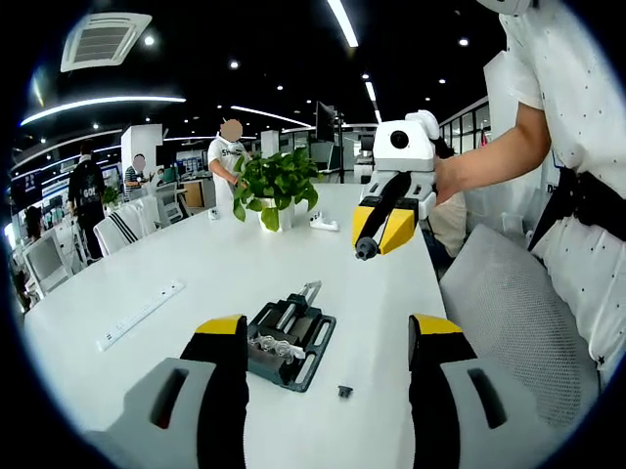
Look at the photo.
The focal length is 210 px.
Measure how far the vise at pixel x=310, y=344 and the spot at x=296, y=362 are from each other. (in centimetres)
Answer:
Close to 4.7 cm.
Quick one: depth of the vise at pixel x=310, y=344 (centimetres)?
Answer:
Looks like 28.2 cm.
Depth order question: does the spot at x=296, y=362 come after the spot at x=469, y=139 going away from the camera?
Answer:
Nope
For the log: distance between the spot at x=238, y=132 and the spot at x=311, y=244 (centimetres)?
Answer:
roughly 130.9 cm
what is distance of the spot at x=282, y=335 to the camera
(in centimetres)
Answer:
Around 25.6 cm.
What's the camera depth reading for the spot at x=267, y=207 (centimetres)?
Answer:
Maybe 68.8 cm.
